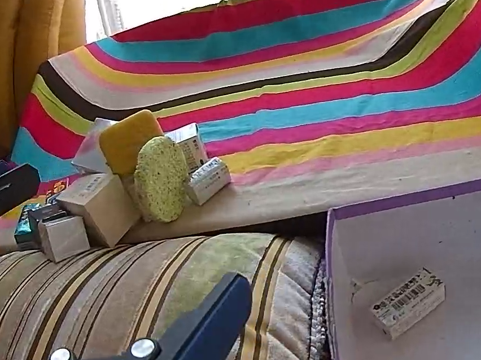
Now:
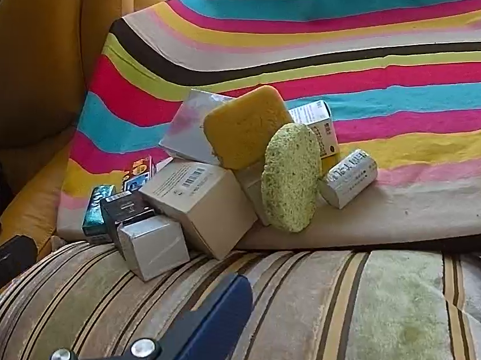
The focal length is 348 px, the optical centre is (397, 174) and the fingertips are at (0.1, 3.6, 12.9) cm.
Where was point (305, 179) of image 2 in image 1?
[171, 180]
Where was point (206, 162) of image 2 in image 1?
[103, 172]
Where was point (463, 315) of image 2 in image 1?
[274, 271]
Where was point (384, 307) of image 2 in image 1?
[206, 261]
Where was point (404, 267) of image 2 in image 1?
[235, 240]
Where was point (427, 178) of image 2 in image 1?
[271, 177]
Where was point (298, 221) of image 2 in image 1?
[166, 212]
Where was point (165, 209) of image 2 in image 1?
[72, 208]
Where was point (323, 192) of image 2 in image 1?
[189, 193]
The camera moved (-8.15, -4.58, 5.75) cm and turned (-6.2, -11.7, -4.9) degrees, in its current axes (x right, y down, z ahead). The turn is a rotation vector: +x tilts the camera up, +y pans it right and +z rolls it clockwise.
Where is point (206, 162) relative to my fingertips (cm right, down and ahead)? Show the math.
In image 1: (103, 172)
Lens distortion: too large to triangulate
Estimated depth ≈ 25.6 cm
Right of the camera ≈ -15.7 cm
Down from the camera ≈ -1.0 cm
From the fingertips = (right, down, depth) − fingertips = (-15.7, -1.0, 25.6) − (0.1, 3.6, 12.9) = (-15.8, -4.6, 12.7) cm
Between the fingers? no
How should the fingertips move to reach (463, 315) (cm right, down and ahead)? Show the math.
In image 1: (274, 271)
Lens distortion: too large to triangulate
Estimated depth ≈ 19.0 cm
Right of the camera ≈ 3.9 cm
Down from the camera ≈ 8.3 cm
From the fingertips = (right, down, depth) − fingertips = (3.9, 8.3, 19.0) − (0.1, 3.6, 12.9) = (3.8, 4.7, 6.1) cm
Between the fingers? no
